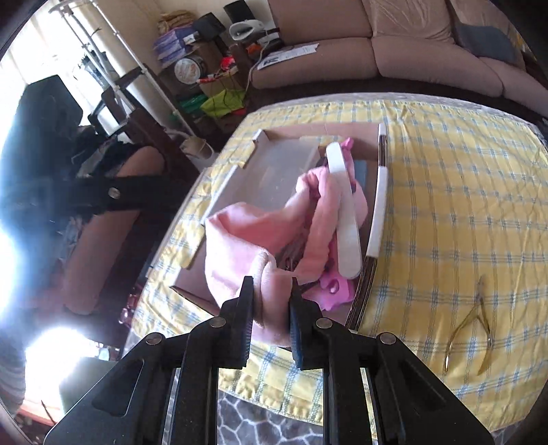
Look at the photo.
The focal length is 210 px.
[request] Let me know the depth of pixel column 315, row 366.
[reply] 62 mm
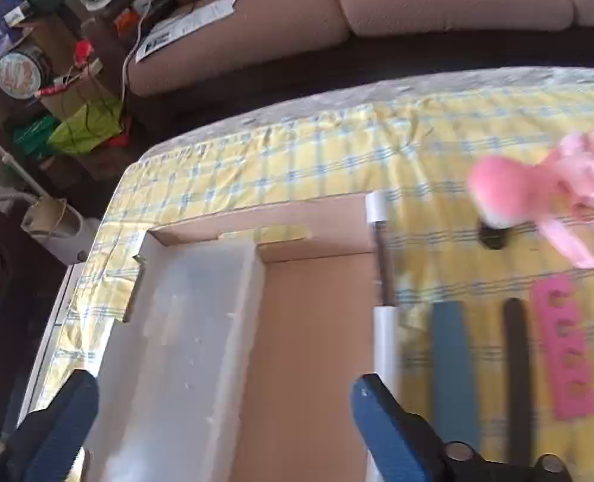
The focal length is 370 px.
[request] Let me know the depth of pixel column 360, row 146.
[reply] 338 mm
